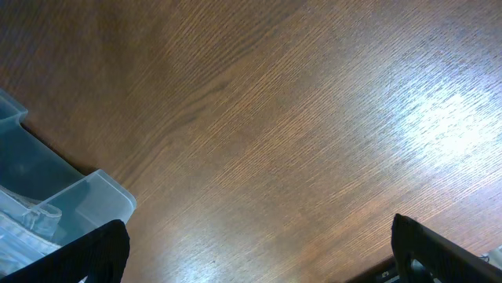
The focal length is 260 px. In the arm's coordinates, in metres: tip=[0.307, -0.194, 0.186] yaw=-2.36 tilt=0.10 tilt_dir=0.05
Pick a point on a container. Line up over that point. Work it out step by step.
Container: pixel (41, 180)
Where the gripper would land: (263, 109)
Error right in the image ≈ -0.258 m
Error up in the image ≈ -0.082 m
Image right, in the arm's axes = (cos(yaw), sin(yaw)) = (cos(-2.36), sin(-2.36)) = (-0.710, -0.704)
Image up, in the arm's axes = (-sin(yaw), cos(yaw)) = (0.704, -0.710)
Move = error right × image right + error up × image up = -0.258 × (-0.710, -0.704) + (-0.082) × (0.704, -0.710) = (0.125, 0.240) m
Target = tip + move = (0.307, -0.194) + (0.125, 0.240) = (0.432, 0.046) m
Length of the move = √(0.125² + 0.240²) = 0.271 m
Lined up already (within 0.02 m)? 0.271 ≥ 0.02, so no
